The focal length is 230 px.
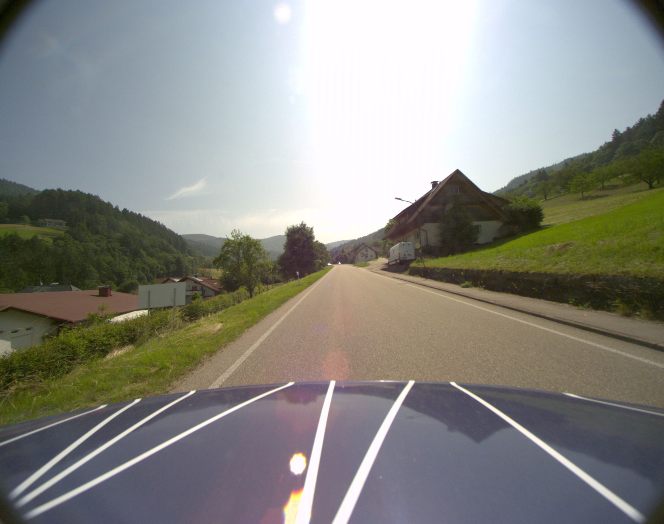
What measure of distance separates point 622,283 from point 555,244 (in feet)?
14.8

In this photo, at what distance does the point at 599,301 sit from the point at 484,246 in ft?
84.1

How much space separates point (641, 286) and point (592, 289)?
3.19ft

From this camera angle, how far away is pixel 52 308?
24068 millimetres

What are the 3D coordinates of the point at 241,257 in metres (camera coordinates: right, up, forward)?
(-10.12, 0.78, 25.59)

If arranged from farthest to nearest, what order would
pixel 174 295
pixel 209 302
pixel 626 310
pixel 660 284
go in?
pixel 209 302 → pixel 174 295 → pixel 626 310 → pixel 660 284

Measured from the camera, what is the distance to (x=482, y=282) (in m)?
10.7

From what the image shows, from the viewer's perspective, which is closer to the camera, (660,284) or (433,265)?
(660,284)

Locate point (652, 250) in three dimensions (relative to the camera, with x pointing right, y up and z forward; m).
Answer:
(7.79, 0.35, 5.70)

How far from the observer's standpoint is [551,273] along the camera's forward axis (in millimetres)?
7395

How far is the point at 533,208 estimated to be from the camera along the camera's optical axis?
103 ft

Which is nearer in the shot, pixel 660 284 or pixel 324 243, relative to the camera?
pixel 660 284

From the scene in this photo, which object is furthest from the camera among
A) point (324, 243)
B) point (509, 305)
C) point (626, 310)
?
point (324, 243)

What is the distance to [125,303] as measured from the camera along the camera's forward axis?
33051 millimetres

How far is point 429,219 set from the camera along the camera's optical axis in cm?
3062

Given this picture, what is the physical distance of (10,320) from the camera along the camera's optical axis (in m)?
17.3

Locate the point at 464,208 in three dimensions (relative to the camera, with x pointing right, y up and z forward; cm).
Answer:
(1607, 684, 2855)

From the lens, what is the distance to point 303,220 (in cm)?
4613

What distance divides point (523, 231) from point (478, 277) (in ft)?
91.3

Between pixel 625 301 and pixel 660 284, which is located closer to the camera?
pixel 660 284

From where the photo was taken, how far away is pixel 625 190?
59216mm

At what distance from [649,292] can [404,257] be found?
2239 centimetres

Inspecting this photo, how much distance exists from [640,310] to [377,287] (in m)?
10.6
